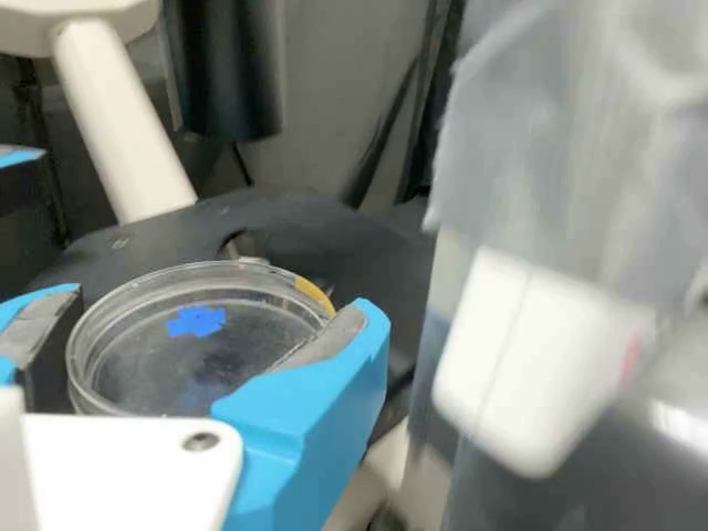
1. Of the spot at pixel (425, 112) and the dark stage located at (366, 250), which is a longer way from the camera?
The spot at pixel (425, 112).
2. Depth to the spot at pixel (103, 72), please. Answer in millimeters. A rough figure will do.
316mm.
3. the spot at pixel (65, 21) or the spot at pixel (630, 228) nearer to camera
The spot at pixel (630, 228).
4. Depth to the spot at pixel (542, 425), please. Answer in millimeters. A rough figure will do.
61mm.
5. Could you estimate how far the spot at pixel (574, 438) is from the camera? Answer in millimeters. A rough figure will do.
66mm.
